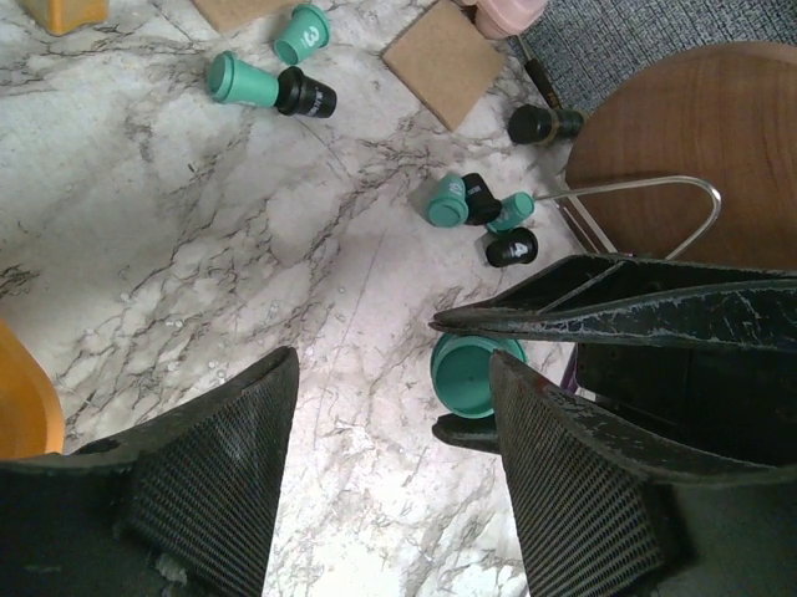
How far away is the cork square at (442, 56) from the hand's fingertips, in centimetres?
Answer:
44.8 cm
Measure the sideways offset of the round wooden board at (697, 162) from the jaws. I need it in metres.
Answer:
0.274 m right
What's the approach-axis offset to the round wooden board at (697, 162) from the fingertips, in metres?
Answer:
0.288 m
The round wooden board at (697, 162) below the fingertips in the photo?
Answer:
no
